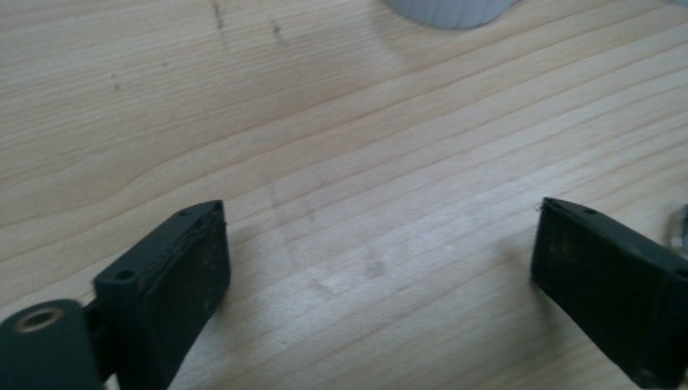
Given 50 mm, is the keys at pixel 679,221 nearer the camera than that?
No.

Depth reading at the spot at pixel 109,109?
127 mm.

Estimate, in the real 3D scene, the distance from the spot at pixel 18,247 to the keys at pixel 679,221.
201 mm.

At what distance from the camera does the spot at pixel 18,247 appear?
107 mm.

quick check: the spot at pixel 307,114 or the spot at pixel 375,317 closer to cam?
The spot at pixel 375,317.

